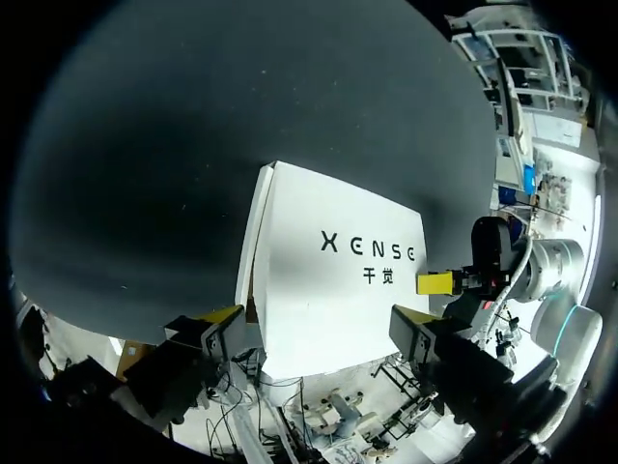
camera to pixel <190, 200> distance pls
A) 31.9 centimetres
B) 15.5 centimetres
B
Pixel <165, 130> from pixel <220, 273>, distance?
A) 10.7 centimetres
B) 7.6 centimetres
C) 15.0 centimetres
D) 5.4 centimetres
C
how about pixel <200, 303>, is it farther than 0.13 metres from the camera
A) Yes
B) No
A
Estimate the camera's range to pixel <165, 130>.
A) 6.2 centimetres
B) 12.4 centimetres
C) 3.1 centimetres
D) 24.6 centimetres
B
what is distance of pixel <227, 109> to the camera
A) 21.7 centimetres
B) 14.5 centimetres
B
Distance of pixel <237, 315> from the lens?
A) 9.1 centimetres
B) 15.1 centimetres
A
